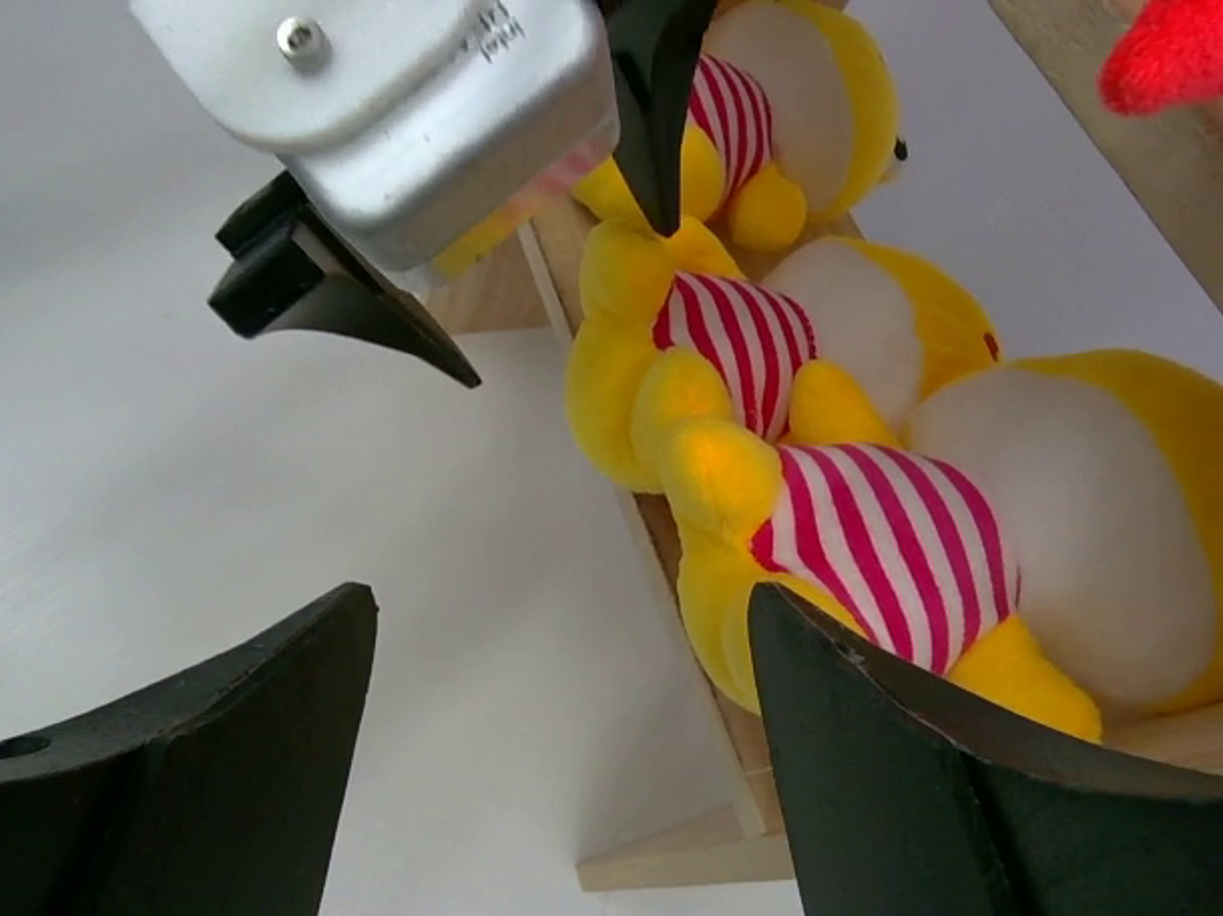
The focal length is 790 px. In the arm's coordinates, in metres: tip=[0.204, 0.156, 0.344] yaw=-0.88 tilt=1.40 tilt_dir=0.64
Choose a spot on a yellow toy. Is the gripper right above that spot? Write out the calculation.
Yellow toy: at (882, 533)
Going straight down, the gripper lands at: (374, 816)
Offset right in the image ≈ 0.099 m
Offset up in the image ≈ 0.040 m
Image right, in the arm's axes = (cos(yaw), sin(yaw)) = (cos(-0.88), sin(-0.88)) = (0.637, -0.771)
Image up, in the arm's axes = (-sin(yaw), cos(yaw)) = (0.771, 0.637)
Move = offset right × image right + offset up × image up = 0.099 × (0.637, -0.771) + 0.040 × (0.771, 0.637) = (0.094, -0.051) m
Target = tip + move = (0.204, 0.156) + (0.094, -0.051) = (0.298, 0.105) m
Length of the move = √(0.094² + (-0.051)²) = 0.107 m
Lined up (within 0.02 m)? 0.107 ≥ 0.02, so no
